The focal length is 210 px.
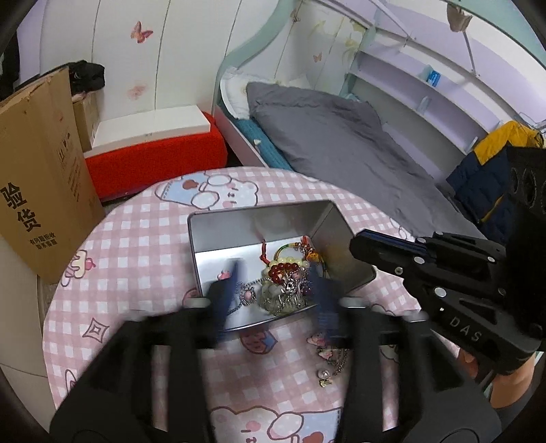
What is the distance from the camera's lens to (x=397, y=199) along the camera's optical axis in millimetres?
767

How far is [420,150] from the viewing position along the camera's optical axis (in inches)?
49.22

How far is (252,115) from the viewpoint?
1.026m

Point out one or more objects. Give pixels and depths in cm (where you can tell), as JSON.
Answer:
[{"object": "tin", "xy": [239, 232], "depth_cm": 19.7}, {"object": "chain", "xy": [249, 284]}]

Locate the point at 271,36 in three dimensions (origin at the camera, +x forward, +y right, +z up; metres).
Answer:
(0.969, -0.019, 1.066)

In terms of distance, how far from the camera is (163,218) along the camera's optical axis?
21.7 cm

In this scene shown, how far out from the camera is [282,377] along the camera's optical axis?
142 mm

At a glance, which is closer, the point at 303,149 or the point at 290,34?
the point at 303,149

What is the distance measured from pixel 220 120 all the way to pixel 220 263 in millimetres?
1150

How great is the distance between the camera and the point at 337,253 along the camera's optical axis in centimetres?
20.9

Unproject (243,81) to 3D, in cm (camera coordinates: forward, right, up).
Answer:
(108.1, -18.7, 76.5)

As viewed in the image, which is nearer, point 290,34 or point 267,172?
point 267,172

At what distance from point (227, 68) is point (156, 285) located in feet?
4.164

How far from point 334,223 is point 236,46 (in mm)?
1269

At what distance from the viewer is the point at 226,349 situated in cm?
14.9

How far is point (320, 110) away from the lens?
114.5cm

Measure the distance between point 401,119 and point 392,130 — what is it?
4.93 inches

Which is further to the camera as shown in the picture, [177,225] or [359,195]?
[359,195]
